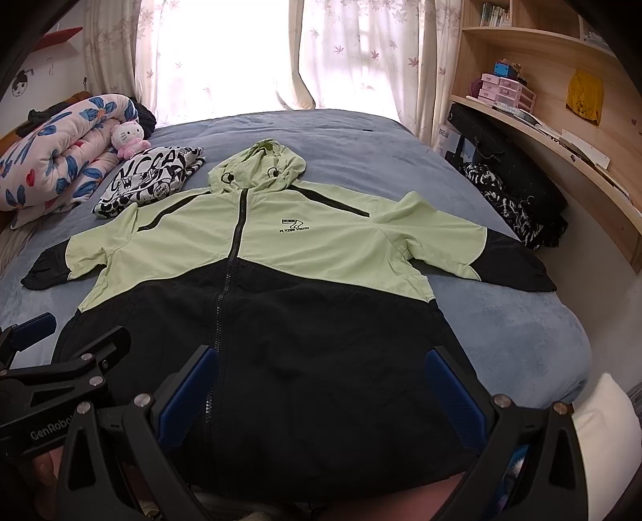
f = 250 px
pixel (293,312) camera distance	29.6 cm
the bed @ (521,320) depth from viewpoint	28.1 cm
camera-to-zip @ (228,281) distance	33.1 cm
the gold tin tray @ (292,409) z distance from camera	not in frame
